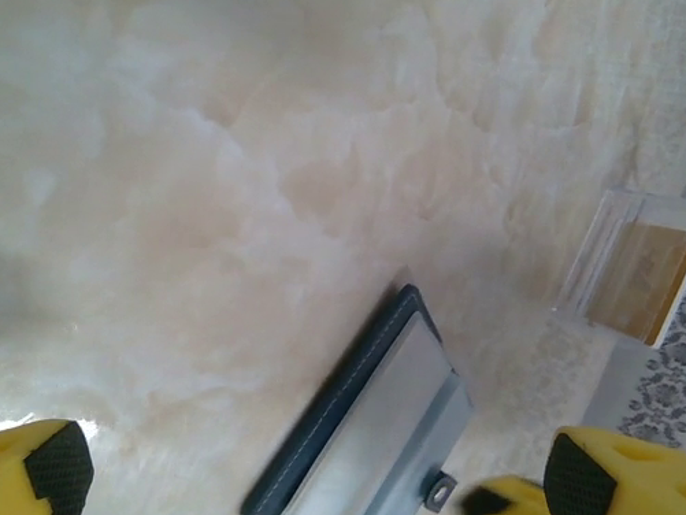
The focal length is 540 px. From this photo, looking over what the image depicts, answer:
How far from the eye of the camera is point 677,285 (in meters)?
0.382

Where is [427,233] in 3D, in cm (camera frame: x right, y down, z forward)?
(3.4, -1.0, 21.9)

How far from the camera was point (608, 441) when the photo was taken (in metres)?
0.085

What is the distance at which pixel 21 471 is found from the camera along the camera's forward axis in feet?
0.238

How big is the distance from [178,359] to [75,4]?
3.35 inches

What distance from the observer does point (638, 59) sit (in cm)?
36.4

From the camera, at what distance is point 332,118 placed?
0.498 ft

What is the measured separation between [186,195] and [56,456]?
62mm

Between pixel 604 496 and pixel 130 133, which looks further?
pixel 130 133

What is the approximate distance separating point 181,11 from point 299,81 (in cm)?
3.8

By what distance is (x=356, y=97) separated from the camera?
0.157 meters

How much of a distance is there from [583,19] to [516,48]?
7.1 centimetres

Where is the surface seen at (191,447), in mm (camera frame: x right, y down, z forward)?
(-44, 55, 153)

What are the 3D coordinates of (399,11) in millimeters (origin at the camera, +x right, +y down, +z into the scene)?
(16, -72, 159)

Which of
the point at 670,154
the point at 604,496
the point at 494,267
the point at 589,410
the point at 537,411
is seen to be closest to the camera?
the point at 604,496

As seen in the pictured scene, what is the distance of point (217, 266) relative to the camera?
0.137 m

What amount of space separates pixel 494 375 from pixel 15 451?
0.320 m

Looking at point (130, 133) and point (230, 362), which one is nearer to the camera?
point (130, 133)

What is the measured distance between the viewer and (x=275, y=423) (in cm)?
18.2

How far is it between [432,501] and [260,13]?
265 millimetres

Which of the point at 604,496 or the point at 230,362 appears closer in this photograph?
the point at 604,496

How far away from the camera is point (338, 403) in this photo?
198mm

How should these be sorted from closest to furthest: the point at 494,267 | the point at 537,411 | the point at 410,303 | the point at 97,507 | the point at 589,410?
1. the point at 97,507
2. the point at 410,303
3. the point at 494,267
4. the point at 537,411
5. the point at 589,410
